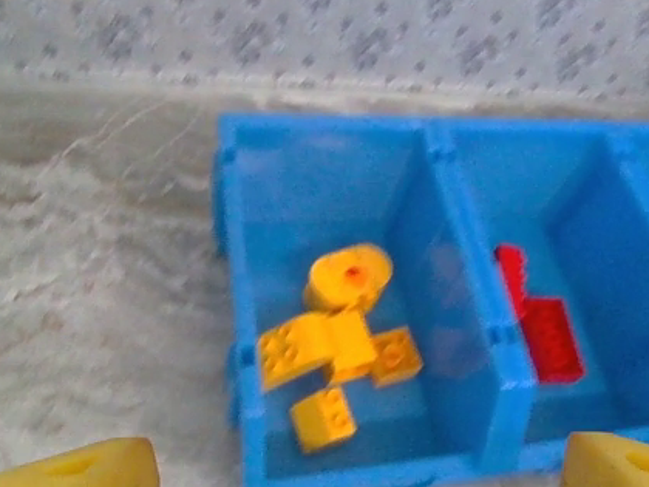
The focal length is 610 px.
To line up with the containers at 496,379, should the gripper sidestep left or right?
right
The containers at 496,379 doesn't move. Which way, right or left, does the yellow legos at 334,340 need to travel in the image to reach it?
right
